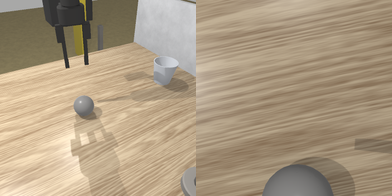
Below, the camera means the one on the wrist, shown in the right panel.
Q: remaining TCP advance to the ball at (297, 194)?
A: 0.091 metres
